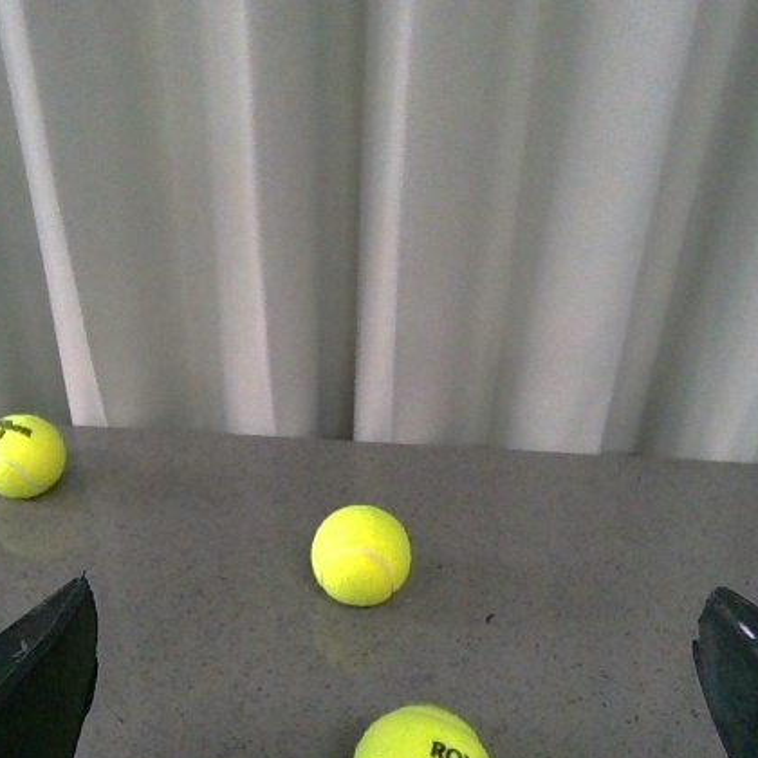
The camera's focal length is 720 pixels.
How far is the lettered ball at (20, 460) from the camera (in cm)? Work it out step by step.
Real size ≈ 6.6 cm
Endpoints: (20, 415), (20, 497)
Size in pixels = 497 − 415 = 82 px
Distance from the camera = focal length × real size ÷ size in pixels = 720 × 6.6 ÷ 82 = 58.0 cm
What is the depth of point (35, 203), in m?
0.589
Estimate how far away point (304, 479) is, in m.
0.641
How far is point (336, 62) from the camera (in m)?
0.543
